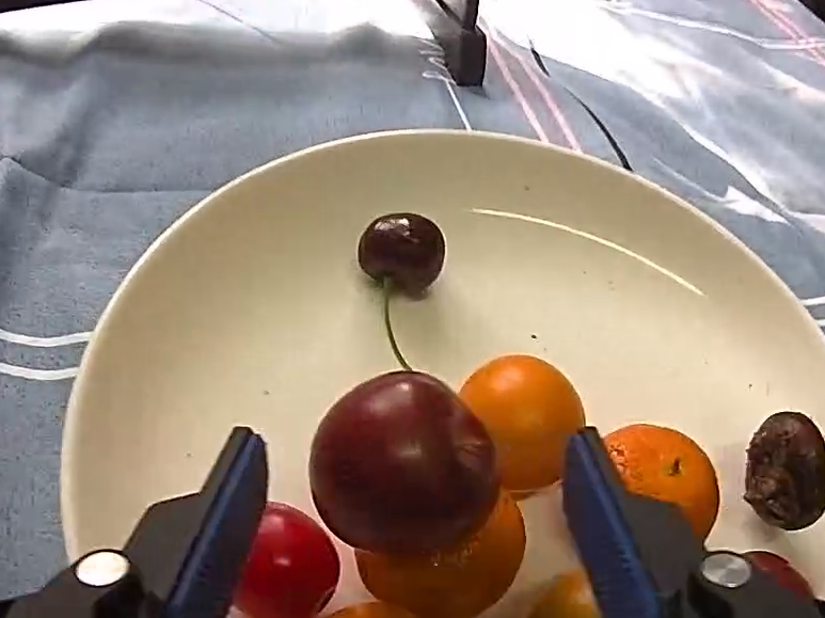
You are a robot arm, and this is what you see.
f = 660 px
Input: If someone blew on the shrivelled dark fruit at pixel (790, 469) from the side facing the middle of the photo, which way would it drift in the image, right or left?
Output: right
Input: When swapping the shrivelled dark fruit at pixel (790, 469) and the cherry at pixel (402, 253), which object travels toward the right of the frame: the shrivelled dark fruit at pixel (790, 469) or the cherry at pixel (402, 253)?
Output: the cherry
Input: With the camera turning leftward, would whatever is at the centre of the current view leave the shot earlier or later than the white plate at pixel (635, 264)?
Output: later
